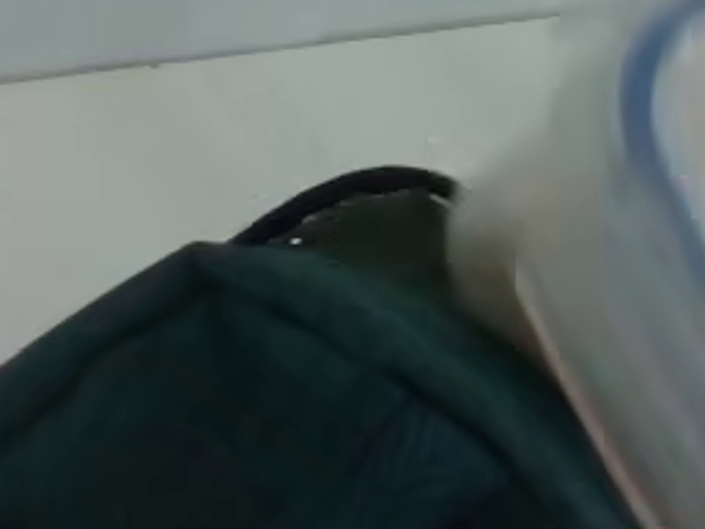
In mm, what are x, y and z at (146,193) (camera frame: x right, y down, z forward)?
(-66, -23, 538)

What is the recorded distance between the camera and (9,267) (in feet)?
1.558

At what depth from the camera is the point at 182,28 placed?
58.0cm

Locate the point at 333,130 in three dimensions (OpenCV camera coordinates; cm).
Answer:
(-0.7, -5.1, 63.7)

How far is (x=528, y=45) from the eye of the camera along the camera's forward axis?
80.3 cm

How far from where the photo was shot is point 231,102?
1.993 feet

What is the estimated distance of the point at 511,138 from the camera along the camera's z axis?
2.376 feet

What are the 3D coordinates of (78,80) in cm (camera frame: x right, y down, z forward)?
(-9.2, -6.2, 55.8)

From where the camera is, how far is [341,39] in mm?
686

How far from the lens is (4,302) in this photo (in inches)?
18.24

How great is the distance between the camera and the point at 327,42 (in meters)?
0.680

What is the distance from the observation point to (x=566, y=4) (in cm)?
84.0
